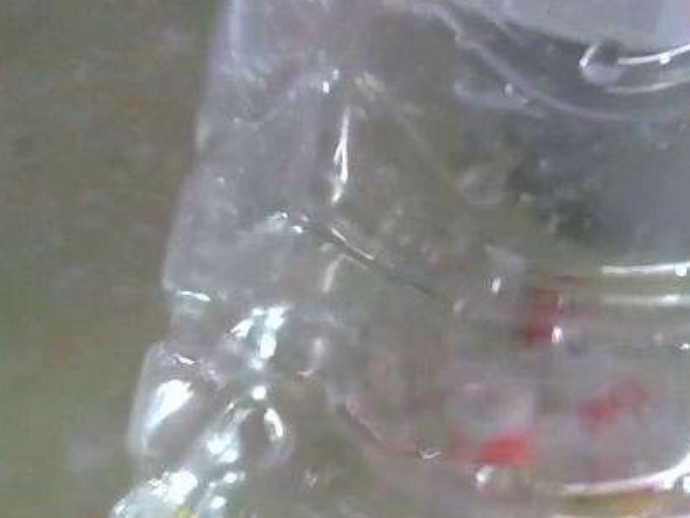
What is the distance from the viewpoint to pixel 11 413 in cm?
29.7

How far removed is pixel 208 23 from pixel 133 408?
0.24 m

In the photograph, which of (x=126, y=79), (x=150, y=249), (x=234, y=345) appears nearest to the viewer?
(x=234, y=345)

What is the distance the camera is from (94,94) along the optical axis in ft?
1.25

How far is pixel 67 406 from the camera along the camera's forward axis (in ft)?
1.00

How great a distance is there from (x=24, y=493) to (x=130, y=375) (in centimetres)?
6.6

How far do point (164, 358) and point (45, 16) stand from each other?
22.7 cm

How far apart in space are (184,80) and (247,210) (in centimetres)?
10.0

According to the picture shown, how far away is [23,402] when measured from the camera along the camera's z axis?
30.0 centimetres

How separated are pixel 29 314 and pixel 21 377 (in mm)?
31

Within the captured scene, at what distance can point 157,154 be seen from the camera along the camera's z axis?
0.37 m

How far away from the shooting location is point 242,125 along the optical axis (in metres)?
0.39

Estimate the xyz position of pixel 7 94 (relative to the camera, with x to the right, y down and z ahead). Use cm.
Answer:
(-18.4, -8.9, 37.1)

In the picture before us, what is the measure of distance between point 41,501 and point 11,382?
5.6 cm

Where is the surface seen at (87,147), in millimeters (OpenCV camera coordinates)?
(-139, -60, 366)

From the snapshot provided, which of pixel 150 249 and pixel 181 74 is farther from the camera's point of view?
pixel 181 74

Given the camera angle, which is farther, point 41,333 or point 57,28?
point 57,28

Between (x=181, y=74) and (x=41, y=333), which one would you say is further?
(x=181, y=74)

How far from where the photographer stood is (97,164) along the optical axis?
14.28 inches

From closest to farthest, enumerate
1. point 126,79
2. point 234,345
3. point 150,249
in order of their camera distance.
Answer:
1. point 234,345
2. point 150,249
3. point 126,79

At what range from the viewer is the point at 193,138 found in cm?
38.3

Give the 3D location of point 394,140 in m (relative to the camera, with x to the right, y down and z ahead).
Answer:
(0.026, -0.062, 0.353)

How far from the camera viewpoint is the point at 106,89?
0.39 meters
